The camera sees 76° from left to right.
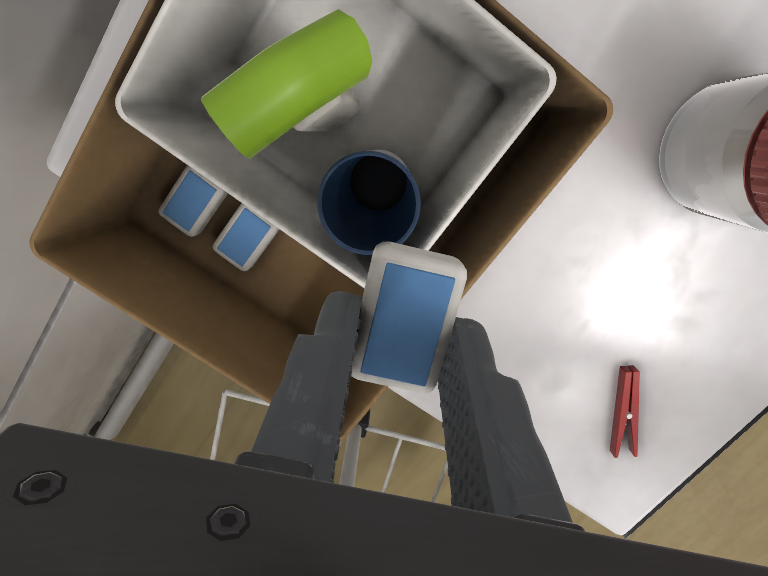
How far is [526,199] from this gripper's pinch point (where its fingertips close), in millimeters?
123

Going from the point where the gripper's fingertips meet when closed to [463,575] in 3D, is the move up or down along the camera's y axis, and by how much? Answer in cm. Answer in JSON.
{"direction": "down", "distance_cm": 1.9}

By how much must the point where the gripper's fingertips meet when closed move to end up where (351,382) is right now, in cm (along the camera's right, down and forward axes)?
(-2.7, 4.9, 17.4)

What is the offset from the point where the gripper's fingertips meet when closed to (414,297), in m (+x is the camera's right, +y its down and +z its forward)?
(0.003, -0.011, -0.014)

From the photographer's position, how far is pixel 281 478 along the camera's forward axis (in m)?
0.06

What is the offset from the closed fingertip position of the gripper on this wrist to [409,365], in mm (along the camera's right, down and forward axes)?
(2, 9, -9)

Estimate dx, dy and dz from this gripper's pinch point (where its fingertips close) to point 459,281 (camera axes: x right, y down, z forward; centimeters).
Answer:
(1.6, -1.6, -1.4)

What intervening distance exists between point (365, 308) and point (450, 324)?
0.99 inches

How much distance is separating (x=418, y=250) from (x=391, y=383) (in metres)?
0.04

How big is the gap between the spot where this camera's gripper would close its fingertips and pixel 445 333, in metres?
0.02

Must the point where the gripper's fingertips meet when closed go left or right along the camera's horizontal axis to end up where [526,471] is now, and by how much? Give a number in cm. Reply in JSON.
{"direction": "right", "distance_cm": 2.2}

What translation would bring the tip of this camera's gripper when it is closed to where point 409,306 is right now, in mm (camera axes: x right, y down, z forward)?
(2, -9, -14)

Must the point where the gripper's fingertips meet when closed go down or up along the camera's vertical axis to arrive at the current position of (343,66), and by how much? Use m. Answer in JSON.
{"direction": "up", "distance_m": 0.098}

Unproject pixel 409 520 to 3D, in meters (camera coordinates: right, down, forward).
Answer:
(0.003, 0.029, 0.060)

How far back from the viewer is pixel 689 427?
0.37m

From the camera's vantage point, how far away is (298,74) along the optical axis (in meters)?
0.17

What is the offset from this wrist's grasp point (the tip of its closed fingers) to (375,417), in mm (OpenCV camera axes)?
(-29, 345, 1199)

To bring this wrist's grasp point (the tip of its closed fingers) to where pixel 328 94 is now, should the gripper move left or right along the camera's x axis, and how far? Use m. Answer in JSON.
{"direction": "left", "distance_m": 0.026}

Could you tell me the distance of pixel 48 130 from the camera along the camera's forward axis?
0.40m
